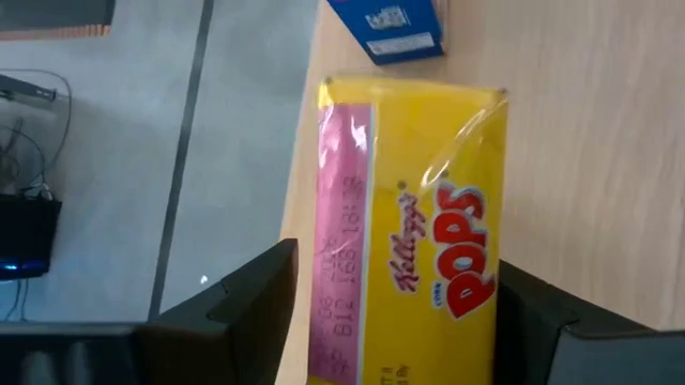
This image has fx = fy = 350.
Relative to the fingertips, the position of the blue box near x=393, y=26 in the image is higher.
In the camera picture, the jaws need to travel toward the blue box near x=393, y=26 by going up.
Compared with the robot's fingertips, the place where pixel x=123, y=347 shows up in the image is lower.
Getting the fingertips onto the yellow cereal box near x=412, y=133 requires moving 0.00 metres to the right, 0.04 metres up and 0.03 metres back.
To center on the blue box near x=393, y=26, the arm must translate right.
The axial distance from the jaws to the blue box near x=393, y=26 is 0.08 metres.
